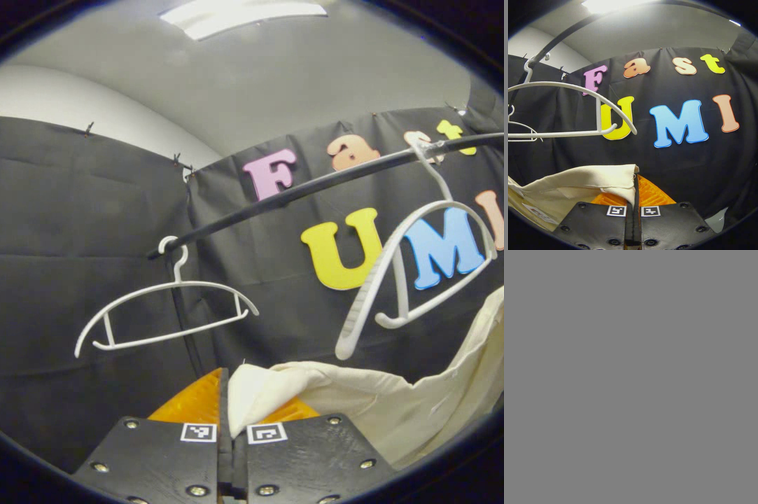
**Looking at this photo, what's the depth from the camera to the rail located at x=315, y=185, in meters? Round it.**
about 0.3 meters

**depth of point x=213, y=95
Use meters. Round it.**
about 1.8 meters

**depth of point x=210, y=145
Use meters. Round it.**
about 2.6 meters

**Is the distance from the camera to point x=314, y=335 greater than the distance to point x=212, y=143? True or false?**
false

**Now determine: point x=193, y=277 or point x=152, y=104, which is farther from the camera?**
point x=152, y=104

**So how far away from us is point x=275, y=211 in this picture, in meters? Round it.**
about 1.0 meters

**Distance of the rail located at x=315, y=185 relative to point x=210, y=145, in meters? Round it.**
about 2.9 meters

